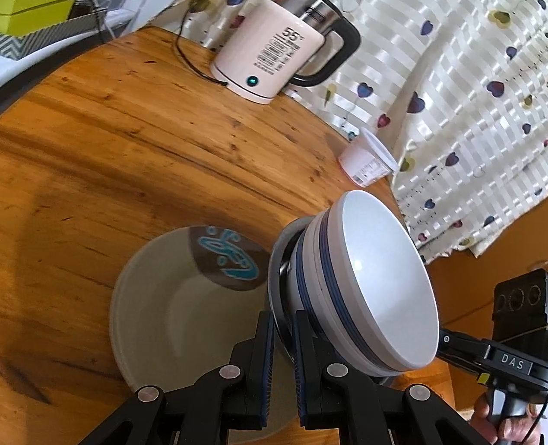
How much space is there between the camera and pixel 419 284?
170 mm

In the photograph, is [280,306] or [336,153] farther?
[336,153]

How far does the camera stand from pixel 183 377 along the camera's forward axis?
12.3cm

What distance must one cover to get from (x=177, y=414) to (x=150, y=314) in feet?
0.281

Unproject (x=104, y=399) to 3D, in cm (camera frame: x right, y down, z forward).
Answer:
(-10.3, 10.1, 10.7)

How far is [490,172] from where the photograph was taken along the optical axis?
760mm

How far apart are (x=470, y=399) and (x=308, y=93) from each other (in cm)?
125.3

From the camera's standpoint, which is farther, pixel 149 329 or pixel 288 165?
pixel 288 165

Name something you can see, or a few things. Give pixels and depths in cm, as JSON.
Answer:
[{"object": "tub", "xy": [364, 162], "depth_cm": 49.5}, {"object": "plate", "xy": [171, 307], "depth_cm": 14.7}, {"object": "kettle", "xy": [275, 61], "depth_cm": 39.6}]

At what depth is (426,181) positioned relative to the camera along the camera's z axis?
2.960ft

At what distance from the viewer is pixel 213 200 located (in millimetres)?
257

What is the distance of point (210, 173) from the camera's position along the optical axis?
0.904ft

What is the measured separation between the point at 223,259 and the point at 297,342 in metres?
0.108

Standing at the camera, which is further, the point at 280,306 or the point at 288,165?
the point at 288,165

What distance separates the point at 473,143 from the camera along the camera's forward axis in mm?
749

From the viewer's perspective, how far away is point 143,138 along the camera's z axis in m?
0.242

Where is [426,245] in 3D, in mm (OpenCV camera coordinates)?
(682, 88, 1050)

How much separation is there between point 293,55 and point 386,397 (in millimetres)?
476
